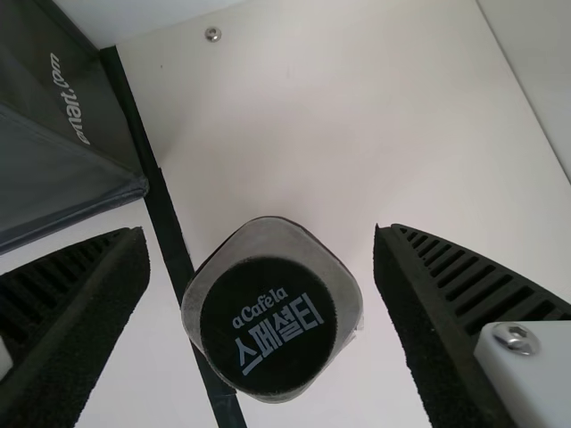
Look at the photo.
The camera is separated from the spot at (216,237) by 27 centimeters.
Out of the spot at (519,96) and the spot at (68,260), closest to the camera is the spot at (68,260).
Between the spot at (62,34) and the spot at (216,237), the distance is 17 centimeters.
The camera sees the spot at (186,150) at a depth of 28 centimeters.
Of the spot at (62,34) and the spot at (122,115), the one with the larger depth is the spot at (122,115).
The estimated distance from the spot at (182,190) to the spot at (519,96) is 29 centimeters.
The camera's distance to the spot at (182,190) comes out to 27 centimeters.
